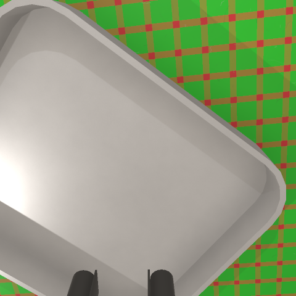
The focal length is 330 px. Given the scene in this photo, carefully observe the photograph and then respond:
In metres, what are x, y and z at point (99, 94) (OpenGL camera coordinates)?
(-0.047, 0.052, -0.314)

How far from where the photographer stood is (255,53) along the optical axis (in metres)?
0.300

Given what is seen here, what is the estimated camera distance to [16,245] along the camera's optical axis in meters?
0.379

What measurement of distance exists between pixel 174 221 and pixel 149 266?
0.068 meters

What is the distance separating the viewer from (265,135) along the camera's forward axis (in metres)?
0.327

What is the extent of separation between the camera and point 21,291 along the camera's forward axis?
1.336ft

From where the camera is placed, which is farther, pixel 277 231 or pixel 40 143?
pixel 277 231

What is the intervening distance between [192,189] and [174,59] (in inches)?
5.35

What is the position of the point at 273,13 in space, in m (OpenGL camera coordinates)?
(0.110, 0.118, -0.288)

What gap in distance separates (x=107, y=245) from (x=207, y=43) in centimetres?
24.4

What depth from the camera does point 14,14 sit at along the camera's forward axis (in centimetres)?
27.1

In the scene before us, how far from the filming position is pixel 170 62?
0.305 metres

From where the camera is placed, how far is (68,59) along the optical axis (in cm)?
30.3

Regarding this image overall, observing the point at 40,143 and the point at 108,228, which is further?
the point at 108,228

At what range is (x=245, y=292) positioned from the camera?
1.305 feet

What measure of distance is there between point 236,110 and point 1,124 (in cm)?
23.5

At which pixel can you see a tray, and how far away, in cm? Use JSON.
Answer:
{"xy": [94, 162], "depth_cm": 34.0}
